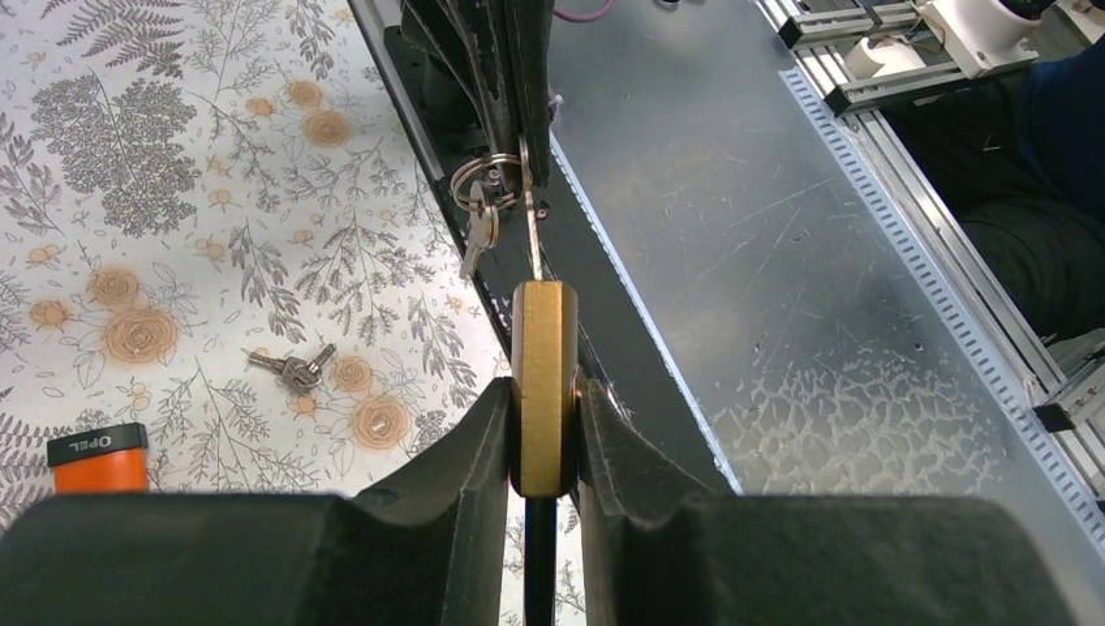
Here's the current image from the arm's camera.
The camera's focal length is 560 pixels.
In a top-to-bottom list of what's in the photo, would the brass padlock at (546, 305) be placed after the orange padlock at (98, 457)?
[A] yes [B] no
B
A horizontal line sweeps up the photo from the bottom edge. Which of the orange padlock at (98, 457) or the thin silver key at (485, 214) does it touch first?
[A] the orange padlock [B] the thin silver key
A
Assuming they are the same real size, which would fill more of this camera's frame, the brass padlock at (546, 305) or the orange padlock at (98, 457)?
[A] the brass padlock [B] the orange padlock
A
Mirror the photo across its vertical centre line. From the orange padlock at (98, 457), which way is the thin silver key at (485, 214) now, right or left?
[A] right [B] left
B
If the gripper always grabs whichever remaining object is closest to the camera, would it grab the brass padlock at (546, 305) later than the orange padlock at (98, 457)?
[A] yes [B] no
B
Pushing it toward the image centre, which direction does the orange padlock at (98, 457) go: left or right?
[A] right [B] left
A
